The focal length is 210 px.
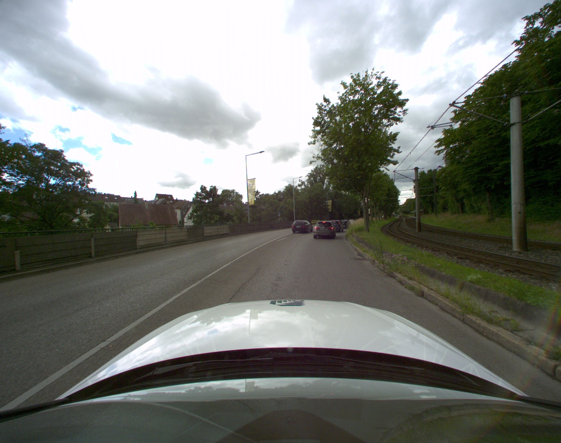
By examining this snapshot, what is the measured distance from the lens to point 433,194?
2136 inches

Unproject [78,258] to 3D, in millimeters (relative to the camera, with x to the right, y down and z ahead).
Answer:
(-7425, 1372, 7566)

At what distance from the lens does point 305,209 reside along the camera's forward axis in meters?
63.7

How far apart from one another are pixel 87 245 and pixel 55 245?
101 centimetres

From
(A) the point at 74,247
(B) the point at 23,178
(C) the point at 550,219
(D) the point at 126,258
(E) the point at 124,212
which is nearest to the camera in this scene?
(A) the point at 74,247

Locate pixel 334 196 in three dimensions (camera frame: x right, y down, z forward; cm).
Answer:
(1904, -873, 7976)

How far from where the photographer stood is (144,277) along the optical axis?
5.71 metres

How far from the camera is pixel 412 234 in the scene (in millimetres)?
19257

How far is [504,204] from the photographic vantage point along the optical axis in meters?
22.3

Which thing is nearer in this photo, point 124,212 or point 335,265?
point 335,265

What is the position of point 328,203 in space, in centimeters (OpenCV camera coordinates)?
(1469, -559, 7003)

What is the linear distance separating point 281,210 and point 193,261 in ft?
162

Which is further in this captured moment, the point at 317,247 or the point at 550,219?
the point at 550,219

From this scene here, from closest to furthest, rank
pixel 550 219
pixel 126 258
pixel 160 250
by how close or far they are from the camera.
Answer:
pixel 126 258 < pixel 160 250 < pixel 550 219

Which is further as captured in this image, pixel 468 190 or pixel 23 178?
pixel 468 190

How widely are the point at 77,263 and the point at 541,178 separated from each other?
28631 millimetres

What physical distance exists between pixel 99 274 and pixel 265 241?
10.4 meters

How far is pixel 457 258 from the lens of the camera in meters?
7.46

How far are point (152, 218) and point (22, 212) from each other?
38.3 metres

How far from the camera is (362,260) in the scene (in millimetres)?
8278

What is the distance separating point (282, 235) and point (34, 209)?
1631cm

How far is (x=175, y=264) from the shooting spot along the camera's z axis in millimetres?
7408

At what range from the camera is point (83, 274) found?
6.03m
